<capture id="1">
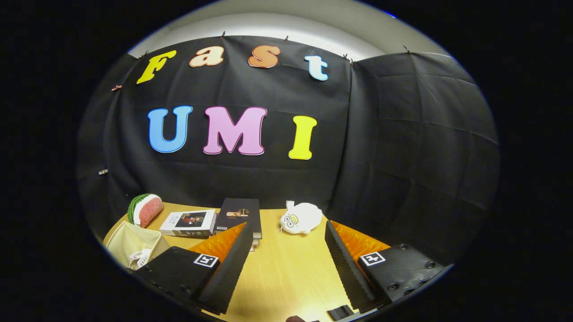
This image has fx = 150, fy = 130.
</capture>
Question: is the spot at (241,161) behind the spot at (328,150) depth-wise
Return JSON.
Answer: {"answer": false}

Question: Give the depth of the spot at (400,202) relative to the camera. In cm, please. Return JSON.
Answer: {"answer_cm": 63.2}

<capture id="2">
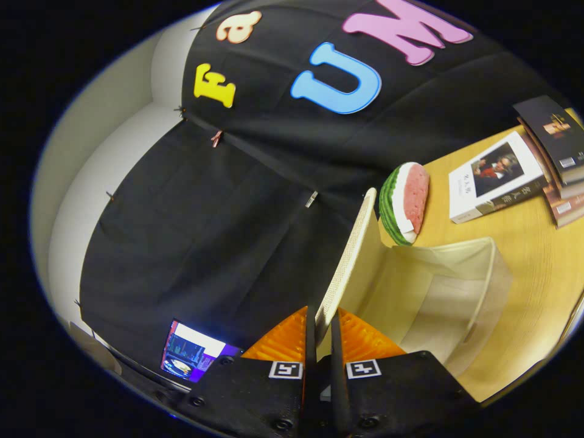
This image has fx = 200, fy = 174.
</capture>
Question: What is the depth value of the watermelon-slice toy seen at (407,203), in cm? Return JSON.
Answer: {"answer_cm": 47.9}

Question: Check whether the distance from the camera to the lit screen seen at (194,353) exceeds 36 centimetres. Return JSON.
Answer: {"answer": true}

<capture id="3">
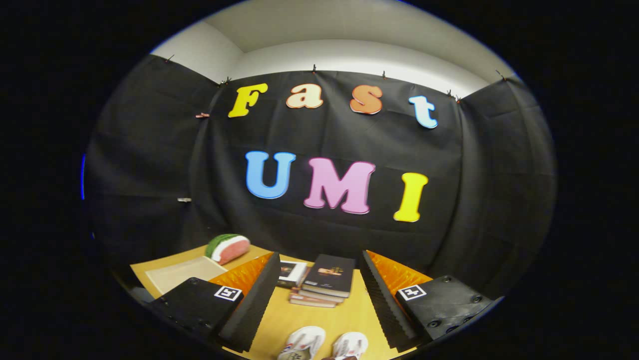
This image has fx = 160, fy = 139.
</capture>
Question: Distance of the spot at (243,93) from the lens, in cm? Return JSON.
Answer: {"answer_cm": 100.8}

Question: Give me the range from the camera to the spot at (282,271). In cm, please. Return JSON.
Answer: {"answer_cm": 55.0}

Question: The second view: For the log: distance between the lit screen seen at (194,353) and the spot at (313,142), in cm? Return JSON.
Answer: {"answer_cm": 129.0}

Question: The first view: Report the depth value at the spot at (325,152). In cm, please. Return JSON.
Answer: {"answer_cm": 100.6}

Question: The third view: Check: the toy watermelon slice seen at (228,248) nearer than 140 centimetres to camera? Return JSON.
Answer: {"answer": true}

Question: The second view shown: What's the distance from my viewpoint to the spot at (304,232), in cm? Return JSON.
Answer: {"answer_cm": 112.5}

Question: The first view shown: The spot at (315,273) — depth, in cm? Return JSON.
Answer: {"answer_cm": 34.0}

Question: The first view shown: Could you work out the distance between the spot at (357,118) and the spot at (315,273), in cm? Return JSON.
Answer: {"answer_cm": 108.0}

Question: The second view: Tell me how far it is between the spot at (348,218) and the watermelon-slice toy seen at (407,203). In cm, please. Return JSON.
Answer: {"answer_cm": 71.5}

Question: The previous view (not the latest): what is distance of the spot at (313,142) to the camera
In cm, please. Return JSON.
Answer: {"answer_cm": 91.7}

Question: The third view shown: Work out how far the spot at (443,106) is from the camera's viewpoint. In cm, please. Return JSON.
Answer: {"answer_cm": 79.2}

